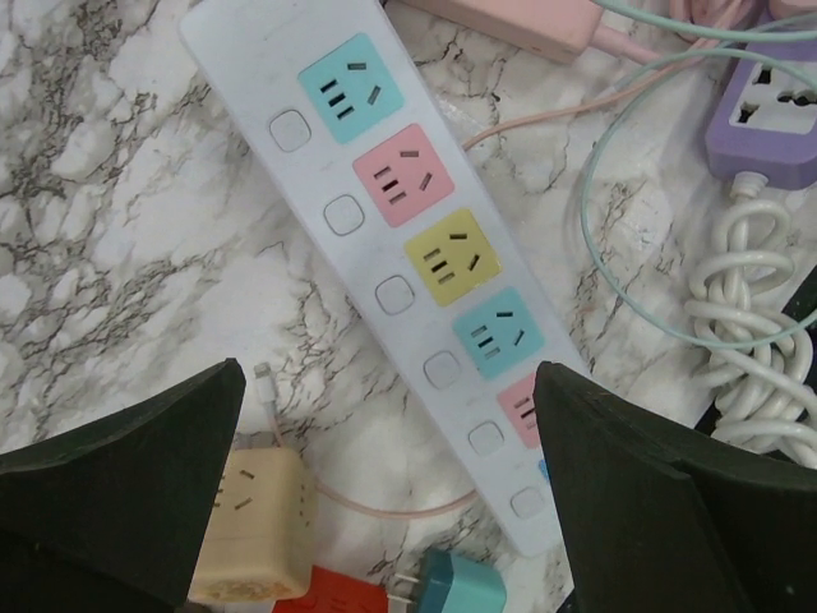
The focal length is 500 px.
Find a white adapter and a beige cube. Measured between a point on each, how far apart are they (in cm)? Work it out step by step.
White adapter: pixel (322, 88), depth ≈ 21.0 cm
Beige cube: pixel (257, 554), depth ≈ 21.0 cm
Difference in the image plane ≈ 19.9 cm
Depth difference = 21.0 - 21.0 = 0.0 cm
Straight-line distance = √(difference in the image plane² + depth difference²) = √(19.9² + 0.0²) = 19.9 cm
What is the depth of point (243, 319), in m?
0.277
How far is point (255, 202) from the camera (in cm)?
27.2
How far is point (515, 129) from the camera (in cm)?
27.0
